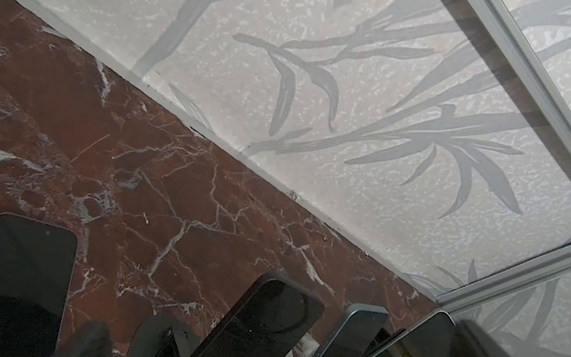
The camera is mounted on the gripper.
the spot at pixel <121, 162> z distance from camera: 0.47 m
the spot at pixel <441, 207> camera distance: 0.78 m
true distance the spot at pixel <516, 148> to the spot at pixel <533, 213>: 0.18 m
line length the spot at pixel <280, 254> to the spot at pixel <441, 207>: 0.34 m
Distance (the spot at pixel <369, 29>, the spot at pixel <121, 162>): 0.34 m
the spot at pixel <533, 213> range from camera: 0.80 m
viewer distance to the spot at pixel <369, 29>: 0.52 m
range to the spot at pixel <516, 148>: 0.68 m
